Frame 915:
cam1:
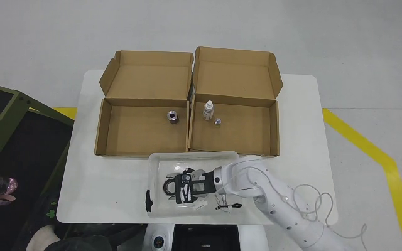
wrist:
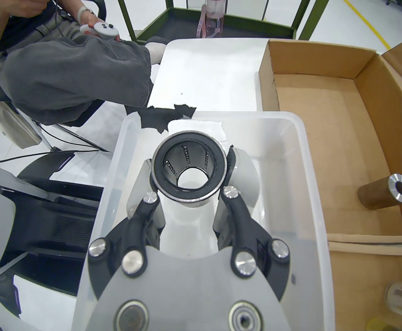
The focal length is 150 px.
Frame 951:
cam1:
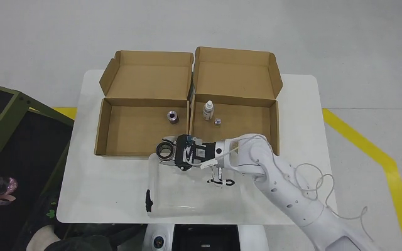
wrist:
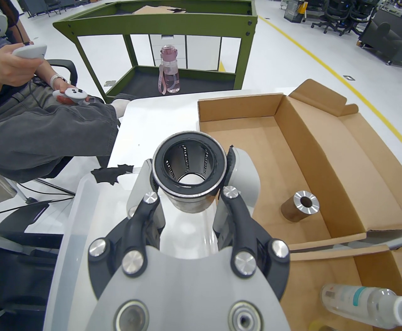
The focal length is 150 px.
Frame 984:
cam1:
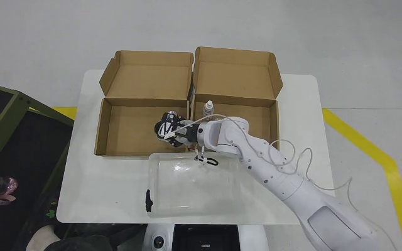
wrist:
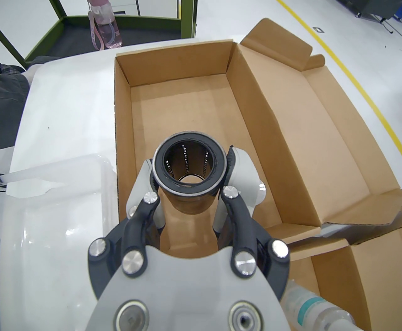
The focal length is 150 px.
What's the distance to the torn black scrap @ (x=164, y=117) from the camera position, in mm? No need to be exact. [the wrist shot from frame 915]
174 millimetres
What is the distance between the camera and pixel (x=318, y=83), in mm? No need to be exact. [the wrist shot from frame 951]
334 millimetres
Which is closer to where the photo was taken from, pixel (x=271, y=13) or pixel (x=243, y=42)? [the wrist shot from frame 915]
pixel (x=243, y=42)
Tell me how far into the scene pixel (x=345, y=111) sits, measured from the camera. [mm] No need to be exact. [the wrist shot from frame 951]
390 millimetres
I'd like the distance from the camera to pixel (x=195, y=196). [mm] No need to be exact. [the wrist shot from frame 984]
97 millimetres
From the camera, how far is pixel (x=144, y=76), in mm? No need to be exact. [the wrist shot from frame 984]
287 millimetres
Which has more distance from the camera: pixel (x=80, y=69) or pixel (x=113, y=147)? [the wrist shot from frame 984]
pixel (x=80, y=69)
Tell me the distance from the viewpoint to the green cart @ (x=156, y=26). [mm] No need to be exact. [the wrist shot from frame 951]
450 millimetres
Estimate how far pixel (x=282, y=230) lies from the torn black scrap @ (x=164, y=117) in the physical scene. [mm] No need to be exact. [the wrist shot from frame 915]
187 millimetres
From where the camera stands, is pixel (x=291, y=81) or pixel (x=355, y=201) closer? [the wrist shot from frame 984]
pixel (x=355, y=201)
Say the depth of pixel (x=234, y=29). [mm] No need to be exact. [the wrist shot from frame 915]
695 millimetres
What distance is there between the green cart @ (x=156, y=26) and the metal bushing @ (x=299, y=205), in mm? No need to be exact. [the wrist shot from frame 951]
606 millimetres
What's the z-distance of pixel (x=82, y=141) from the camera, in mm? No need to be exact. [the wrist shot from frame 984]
264 millimetres
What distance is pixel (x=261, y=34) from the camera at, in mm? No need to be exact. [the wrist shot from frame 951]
2414 millimetres
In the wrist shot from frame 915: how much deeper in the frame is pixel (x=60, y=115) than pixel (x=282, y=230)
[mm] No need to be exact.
181 millimetres
